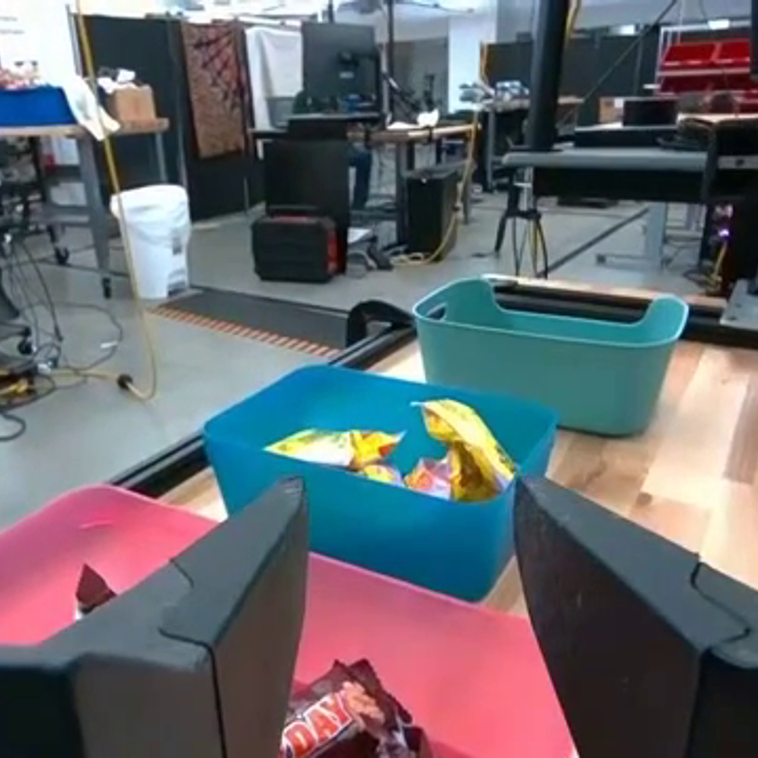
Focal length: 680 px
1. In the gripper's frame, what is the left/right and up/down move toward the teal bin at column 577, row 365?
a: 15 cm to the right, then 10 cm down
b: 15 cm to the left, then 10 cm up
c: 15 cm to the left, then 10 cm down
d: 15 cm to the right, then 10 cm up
a
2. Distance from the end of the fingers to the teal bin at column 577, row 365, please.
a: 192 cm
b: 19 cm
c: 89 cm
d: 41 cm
d
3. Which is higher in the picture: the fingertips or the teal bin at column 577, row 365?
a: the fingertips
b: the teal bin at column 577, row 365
b
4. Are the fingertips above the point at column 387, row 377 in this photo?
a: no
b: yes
a
